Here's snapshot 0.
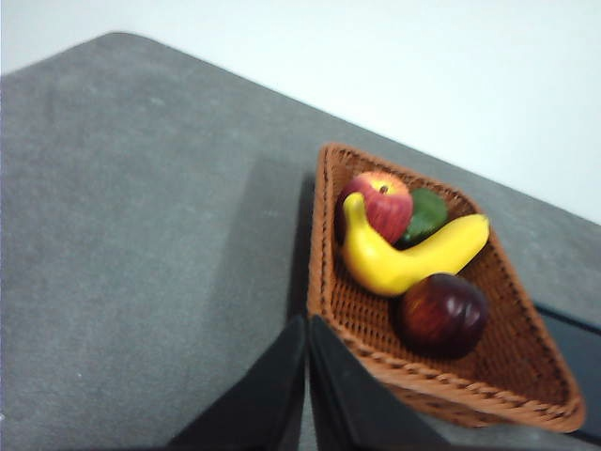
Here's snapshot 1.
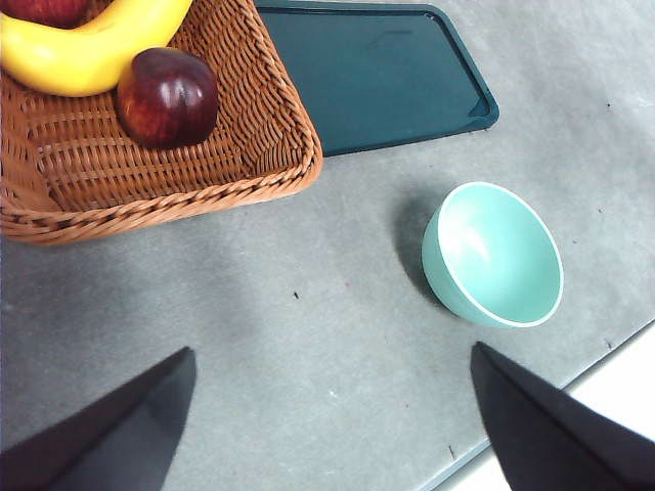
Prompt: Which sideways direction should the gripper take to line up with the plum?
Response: left

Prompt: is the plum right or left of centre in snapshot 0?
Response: right

